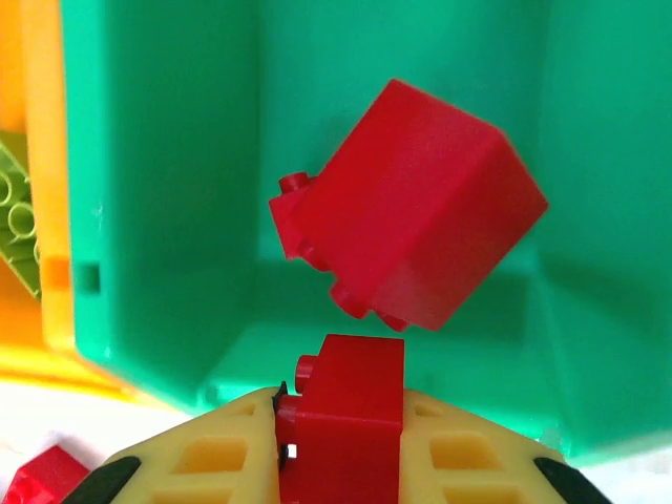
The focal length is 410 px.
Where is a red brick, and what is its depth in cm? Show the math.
Location: (352, 404)
Edge pixels: (276, 419), (402, 419)
Apparent size = 402 - 276 = 126 px
Physical size ≈ 2.3 cm
Distance from the camera = focal length × physical size / apparent size = 410 × 2.3 / 126 = 7.5 cm
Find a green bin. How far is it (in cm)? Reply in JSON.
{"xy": [168, 210], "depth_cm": 10.1}
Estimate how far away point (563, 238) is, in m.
0.115
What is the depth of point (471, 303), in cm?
14.5
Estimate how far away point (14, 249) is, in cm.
15.8
